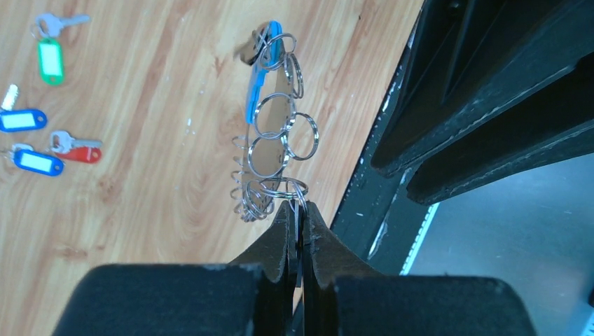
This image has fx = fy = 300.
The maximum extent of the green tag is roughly 4.9 cm.
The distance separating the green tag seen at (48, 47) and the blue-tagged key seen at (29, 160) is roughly 12.5 cm.
